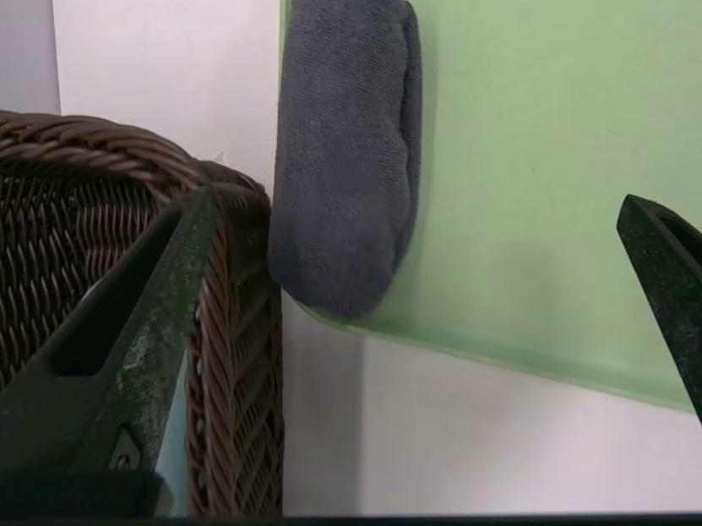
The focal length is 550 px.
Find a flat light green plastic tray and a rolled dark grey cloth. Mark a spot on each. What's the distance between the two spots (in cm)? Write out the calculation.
Flat light green plastic tray: pixel (640, 88), depth ~ 19.8 cm
Rolled dark grey cloth: pixel (346, 141), depth ~ 19.9 cm
Difference across the image ~ 10.9 cm
Depth difference = 19.9 - 19.8 = 0.1 cm
Total distance = sqrt(difference across the image**2 + depth difference**2) = sqrt(10.9**2 + 0.1**2) = 10.9 cm
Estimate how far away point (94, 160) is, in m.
0.177
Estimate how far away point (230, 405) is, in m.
0.190
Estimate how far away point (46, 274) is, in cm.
31.2
